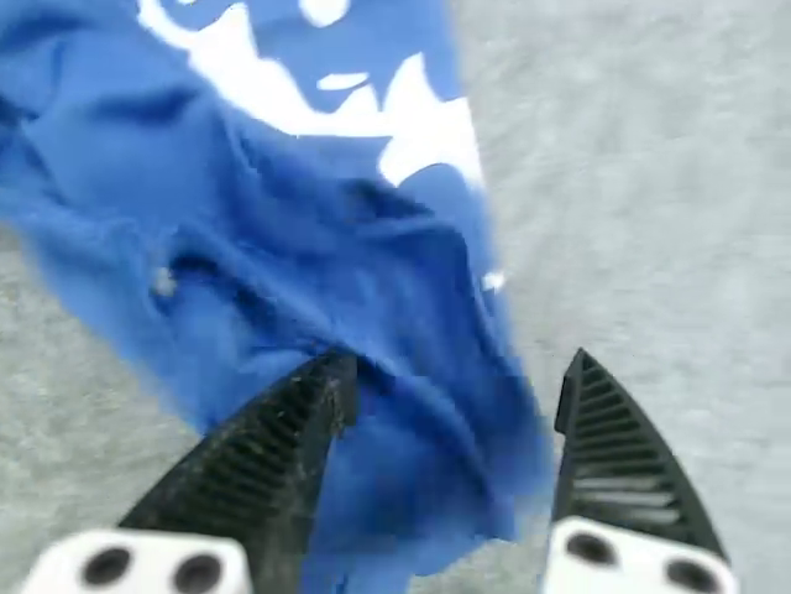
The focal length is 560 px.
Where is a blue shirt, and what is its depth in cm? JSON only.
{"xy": [309, 246], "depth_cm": 15.3}
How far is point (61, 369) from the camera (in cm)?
15.3
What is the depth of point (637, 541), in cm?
7.5
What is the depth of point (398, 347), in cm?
16.4
